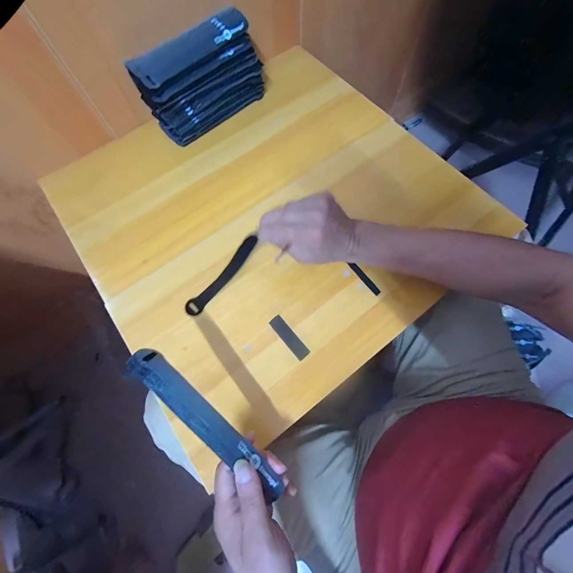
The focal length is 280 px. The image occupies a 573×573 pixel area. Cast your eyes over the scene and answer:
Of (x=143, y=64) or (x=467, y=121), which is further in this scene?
(x=467, y=121)

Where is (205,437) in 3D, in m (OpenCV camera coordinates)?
(-0.078, 0.146, 0.273)

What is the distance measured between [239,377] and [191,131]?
1.447ft

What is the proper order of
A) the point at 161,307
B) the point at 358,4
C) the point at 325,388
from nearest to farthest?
the point at 325,388 < the point at 161,307 < the point at 358,4

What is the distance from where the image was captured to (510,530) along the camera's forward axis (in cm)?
21.3

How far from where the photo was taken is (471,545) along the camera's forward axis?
22.0cm

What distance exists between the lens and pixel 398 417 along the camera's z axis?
410mm

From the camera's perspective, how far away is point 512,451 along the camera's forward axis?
257mm

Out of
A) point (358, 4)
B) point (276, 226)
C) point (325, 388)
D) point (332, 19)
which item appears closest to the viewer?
point (276, 226)

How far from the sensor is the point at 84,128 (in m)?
0.507

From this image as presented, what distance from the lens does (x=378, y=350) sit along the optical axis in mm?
394

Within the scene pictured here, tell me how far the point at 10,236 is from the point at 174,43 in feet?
1.565

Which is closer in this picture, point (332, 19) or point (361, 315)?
point (361, 315)

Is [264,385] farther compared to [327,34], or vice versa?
[327,34]

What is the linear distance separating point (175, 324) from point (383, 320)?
0.981ft

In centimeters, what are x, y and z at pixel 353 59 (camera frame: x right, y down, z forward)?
(25.0, -84.8, 105.3)

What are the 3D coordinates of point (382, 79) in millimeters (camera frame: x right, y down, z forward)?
(365, -790, 1073)

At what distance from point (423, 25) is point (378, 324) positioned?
970 millimetres

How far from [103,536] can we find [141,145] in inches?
35.27

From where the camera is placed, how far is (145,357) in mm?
272

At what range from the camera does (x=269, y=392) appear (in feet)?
1.222

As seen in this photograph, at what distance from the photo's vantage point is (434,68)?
92.9 centimetres

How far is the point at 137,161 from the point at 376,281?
49.4 cm
